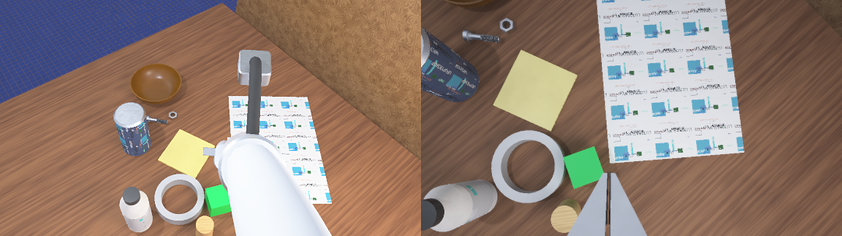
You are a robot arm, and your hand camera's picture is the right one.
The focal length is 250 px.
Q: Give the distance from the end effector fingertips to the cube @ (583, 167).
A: 7.7 inches
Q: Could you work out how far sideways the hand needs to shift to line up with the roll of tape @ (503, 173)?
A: 6.0 inches to the left
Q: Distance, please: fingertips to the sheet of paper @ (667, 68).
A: 12.0 inches
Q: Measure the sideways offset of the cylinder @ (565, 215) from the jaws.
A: 2.2 inches to the left
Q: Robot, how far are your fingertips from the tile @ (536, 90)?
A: 11.1 inches
